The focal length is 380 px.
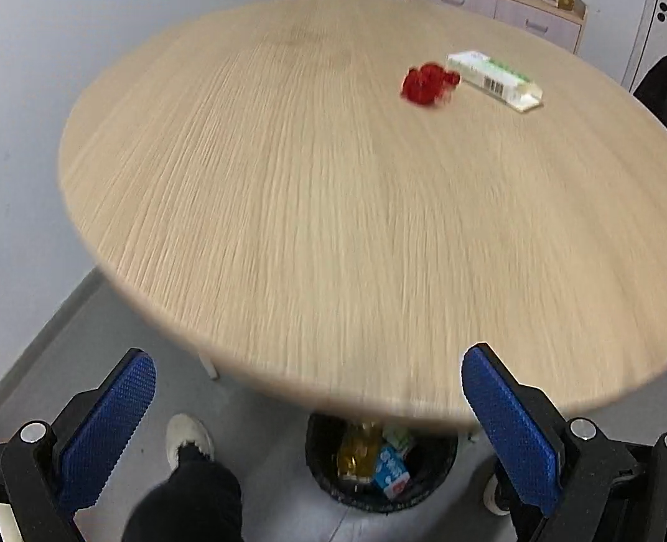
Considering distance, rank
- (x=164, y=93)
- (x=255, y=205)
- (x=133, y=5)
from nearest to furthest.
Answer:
(x=255, y=205) → (x=164, y=93) → (x=133, y=5)

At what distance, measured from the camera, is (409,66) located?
39.7 centimetres

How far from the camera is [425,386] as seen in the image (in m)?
0.166

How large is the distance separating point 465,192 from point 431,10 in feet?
1.994

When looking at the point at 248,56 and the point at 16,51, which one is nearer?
the point at 248,56

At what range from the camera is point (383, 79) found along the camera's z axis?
1.199 ft

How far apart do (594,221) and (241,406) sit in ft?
2.752

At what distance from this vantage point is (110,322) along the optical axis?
976 mm

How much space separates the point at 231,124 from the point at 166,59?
0.226 metres

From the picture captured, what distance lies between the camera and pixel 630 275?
0.211 metres

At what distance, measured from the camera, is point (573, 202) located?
0.254 m

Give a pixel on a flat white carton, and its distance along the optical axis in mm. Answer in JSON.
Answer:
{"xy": [495, 78], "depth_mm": 346}

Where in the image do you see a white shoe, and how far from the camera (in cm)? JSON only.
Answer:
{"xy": [189, 437], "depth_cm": 74.5}

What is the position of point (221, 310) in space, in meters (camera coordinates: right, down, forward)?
(-0.056, 0.020, 0.186)

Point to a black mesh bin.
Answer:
(376, 462)

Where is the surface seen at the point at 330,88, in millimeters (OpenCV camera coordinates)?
(-1, -179, 345)

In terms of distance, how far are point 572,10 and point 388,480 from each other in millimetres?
1906

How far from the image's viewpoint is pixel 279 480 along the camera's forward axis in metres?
0.764

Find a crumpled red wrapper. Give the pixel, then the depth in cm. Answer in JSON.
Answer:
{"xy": [427, 83], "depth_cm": 31.8}

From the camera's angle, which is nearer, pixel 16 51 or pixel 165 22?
pixel 16 51

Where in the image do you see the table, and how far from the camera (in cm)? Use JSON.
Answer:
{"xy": [310, 224], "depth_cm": 22.5}

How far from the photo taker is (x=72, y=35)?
1.972 feet
